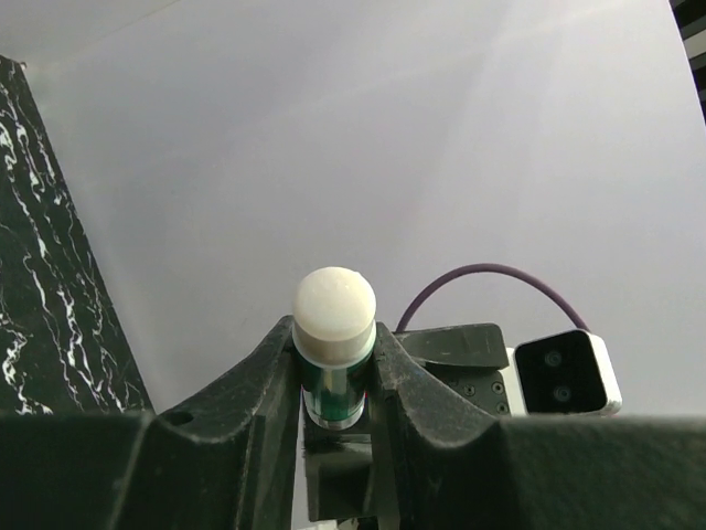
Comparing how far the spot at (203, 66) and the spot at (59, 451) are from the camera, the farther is the spot at (203, 66).
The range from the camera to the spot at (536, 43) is seventy-one centimetres.
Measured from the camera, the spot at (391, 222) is seventy-seven centimetres away.
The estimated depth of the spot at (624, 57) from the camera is seventy-one centimetres.
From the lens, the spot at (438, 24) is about seventy-two centimetres away.
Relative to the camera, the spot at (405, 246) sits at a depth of seventy-seven centimetres.
